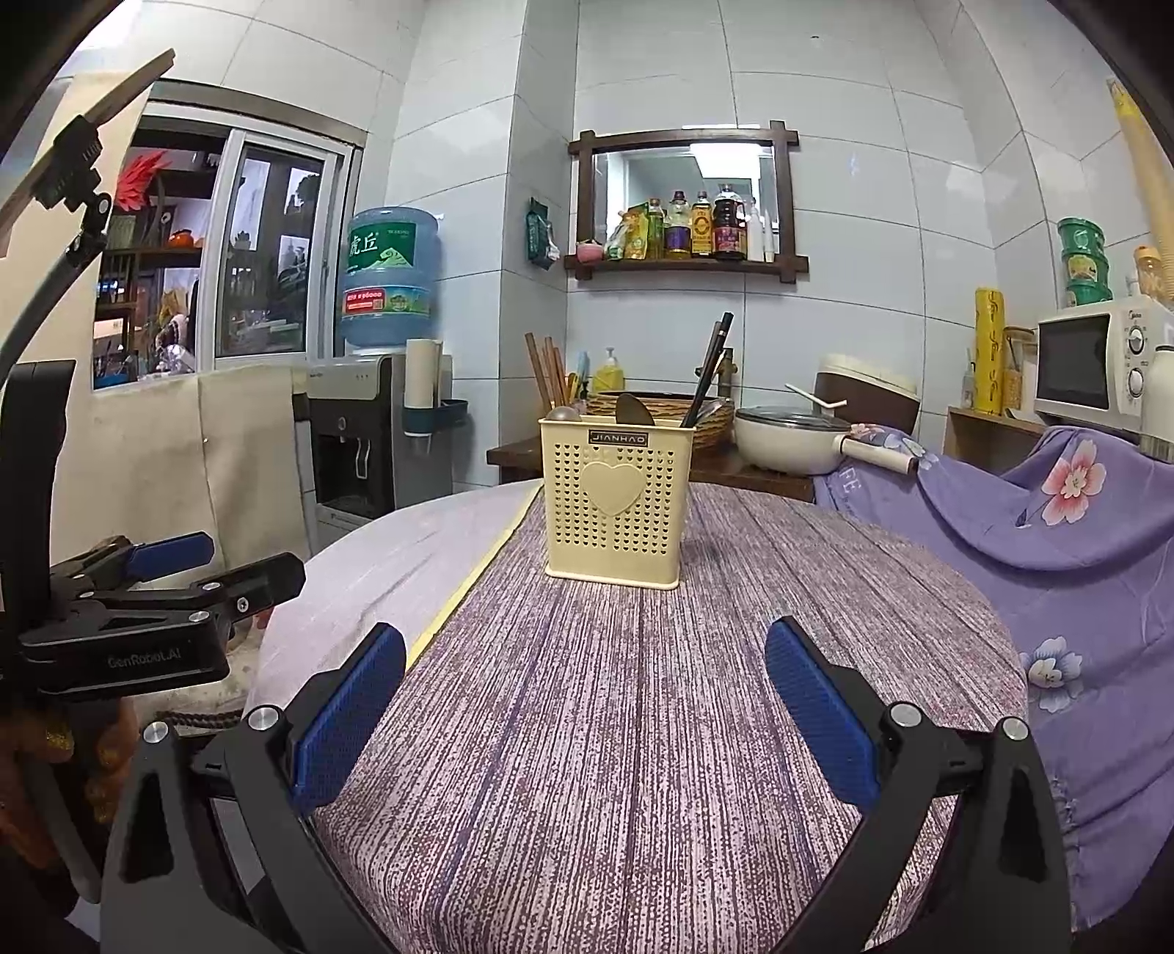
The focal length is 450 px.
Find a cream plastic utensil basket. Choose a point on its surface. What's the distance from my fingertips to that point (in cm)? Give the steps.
Where the fingertips would meet: pixel (590, 619), depth ≈ 12.9 cm
Cream plastic utensil basket: pixel (613, 481), depth ≈ 40.5 cm
Forward = object depth − fingertip depth = 40.5 − 12.9 = 27.6 cm
Right of the fingertips ≈ 2.4 cm
Down from the fingertips ≈ -4.8 cm
Distance = √(forward² + right² + down²) = √(27.6² + 2.4² + (-4.8)²) = 28.1 cm
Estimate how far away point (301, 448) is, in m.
1.09
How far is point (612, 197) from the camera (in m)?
1.31
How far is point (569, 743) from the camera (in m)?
0.23
